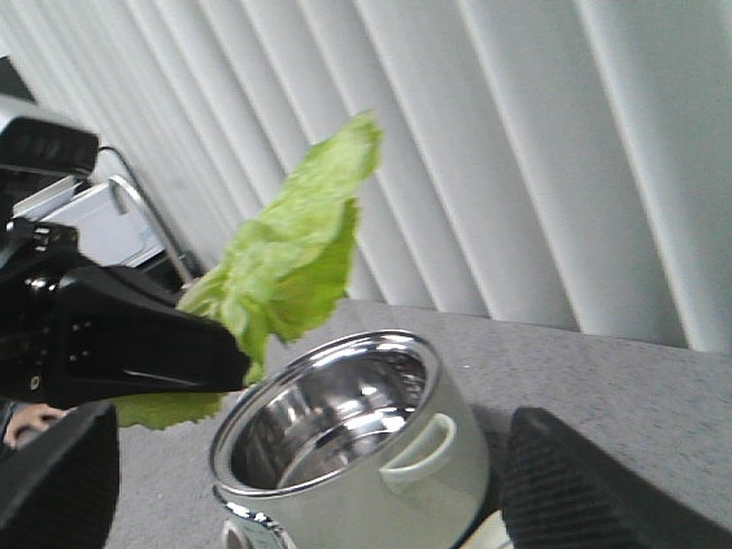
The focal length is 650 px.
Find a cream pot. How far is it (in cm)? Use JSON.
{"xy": [300, 467], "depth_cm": 64.7}
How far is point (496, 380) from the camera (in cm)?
75.6
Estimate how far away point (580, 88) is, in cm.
62.6
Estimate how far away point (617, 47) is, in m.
0.561
